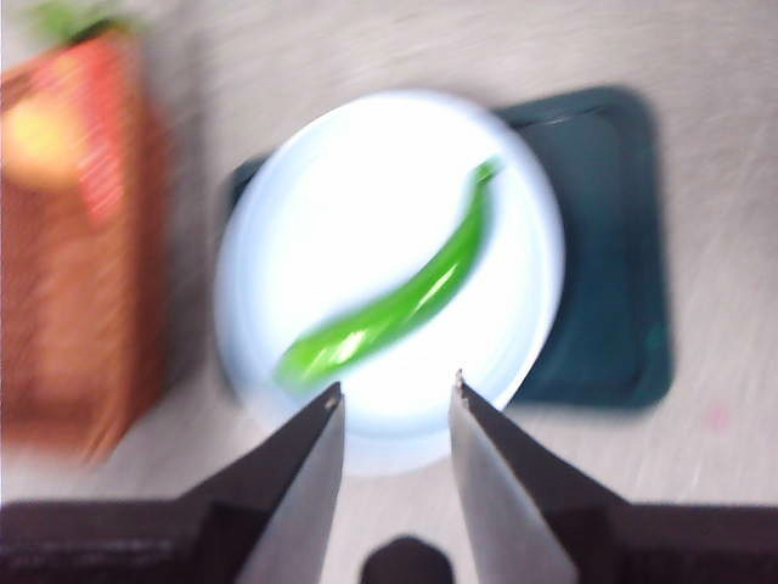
**Question:** In standard image coordinates, is the x value of the dark tray at (603,358) greater than half the image width?
(A) no (B) yes
**Answer:** B

**Question:** One statement says the dark tray at (603,358) is right of the image centre; another says it is left. Which should be rejected, the second or the first?
(A) the first (B) the second
**Answer:** B

